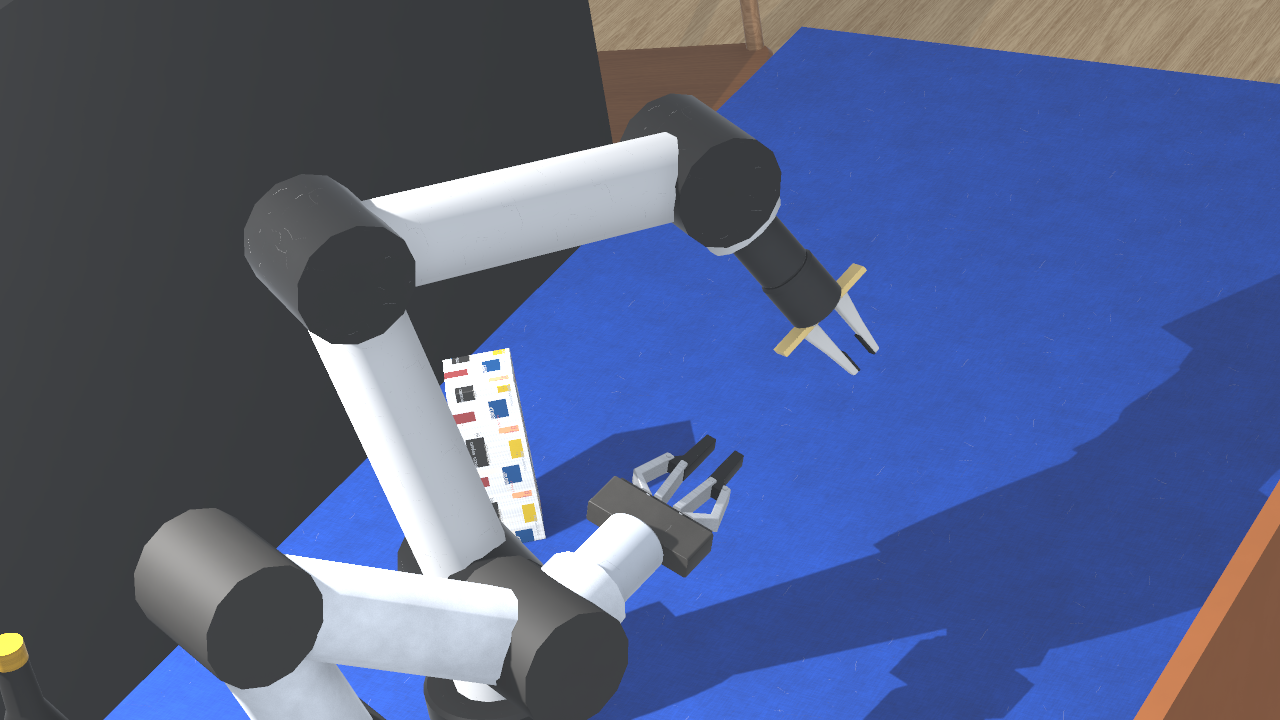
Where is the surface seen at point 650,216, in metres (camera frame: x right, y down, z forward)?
(0.009, -0.126, 2.558)

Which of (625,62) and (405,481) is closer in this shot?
(405,481)

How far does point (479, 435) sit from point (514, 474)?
0.058 m

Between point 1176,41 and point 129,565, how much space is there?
267.9 centimetres

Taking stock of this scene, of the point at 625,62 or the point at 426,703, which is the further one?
the point at 625,62

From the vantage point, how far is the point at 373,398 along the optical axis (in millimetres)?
2440

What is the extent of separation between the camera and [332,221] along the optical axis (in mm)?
2345

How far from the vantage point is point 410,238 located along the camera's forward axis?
240.0cm

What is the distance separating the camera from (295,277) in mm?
2333

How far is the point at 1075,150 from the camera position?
11.151 feet

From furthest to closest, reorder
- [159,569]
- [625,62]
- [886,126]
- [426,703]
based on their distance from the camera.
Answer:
[625,62] > [886,126] > [426,703] > [159,569]

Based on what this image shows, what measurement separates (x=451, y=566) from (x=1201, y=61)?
3015mm

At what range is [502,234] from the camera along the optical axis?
2.455 m

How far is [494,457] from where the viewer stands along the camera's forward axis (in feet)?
9.332

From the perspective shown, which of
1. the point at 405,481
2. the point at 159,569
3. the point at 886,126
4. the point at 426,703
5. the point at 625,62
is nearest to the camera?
the point at 159,569

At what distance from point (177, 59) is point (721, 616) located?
3.092 ft

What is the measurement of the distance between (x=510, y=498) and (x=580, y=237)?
1.427ft

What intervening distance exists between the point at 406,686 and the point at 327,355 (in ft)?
1.452

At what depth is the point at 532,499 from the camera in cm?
287.5

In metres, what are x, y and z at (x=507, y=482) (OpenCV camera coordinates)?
(-0.130, 0.120, 2.861)

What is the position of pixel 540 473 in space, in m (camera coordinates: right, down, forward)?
(-0.102, 0.117, 3.000)

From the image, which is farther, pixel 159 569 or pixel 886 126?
pixel 886 126

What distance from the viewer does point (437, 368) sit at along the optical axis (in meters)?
3.771
